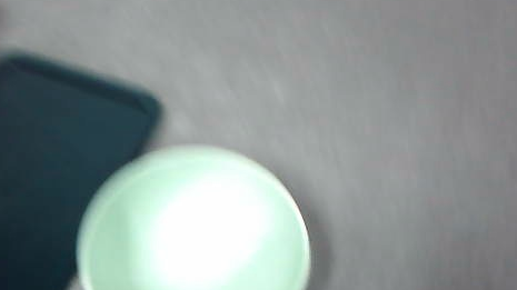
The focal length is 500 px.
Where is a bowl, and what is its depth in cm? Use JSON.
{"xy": [194, 251], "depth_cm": 36.2}
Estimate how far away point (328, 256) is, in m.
0.36
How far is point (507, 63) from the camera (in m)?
0.43
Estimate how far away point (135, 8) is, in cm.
47.2
